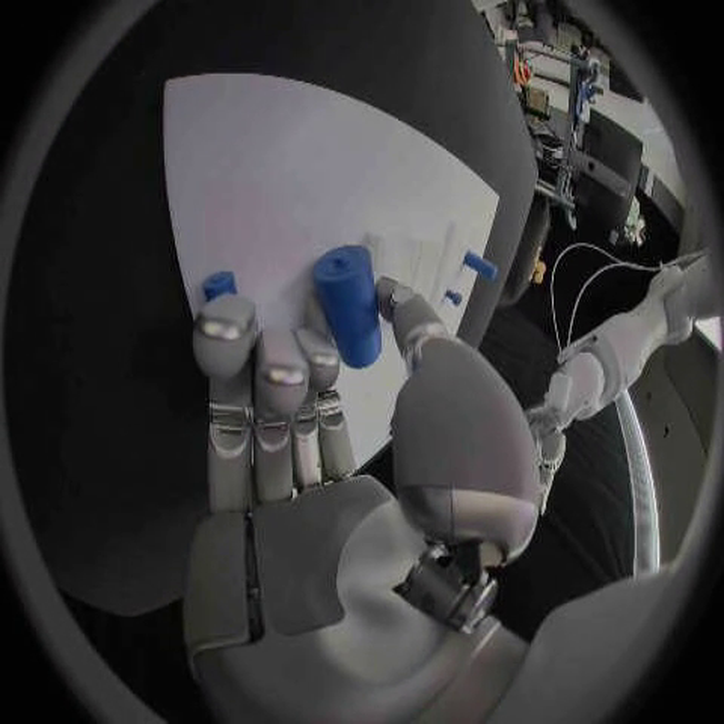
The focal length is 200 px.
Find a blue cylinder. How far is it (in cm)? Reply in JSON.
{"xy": [343, 278], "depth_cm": 10.0}
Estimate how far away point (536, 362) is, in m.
1.54
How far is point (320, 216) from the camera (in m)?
0.10
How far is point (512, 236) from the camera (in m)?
0.39
